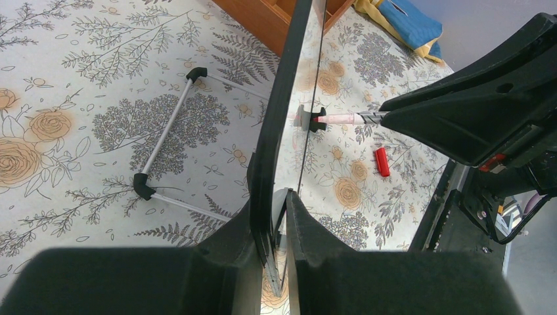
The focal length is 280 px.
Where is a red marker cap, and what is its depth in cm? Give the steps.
Pixel: (379, 153)
Endpoints: (379, 149), (384, 175)
Apparent size = √((384 − 379)² + (175 − 149)²) = 26 px
Physical size ≈ 3.8 cm
Distance = focal length × physical size / apparent size = 280 × 3.8 / 26 = 40.9 cm
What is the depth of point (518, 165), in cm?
20.9
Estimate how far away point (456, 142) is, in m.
0.218
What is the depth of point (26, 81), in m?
0.238
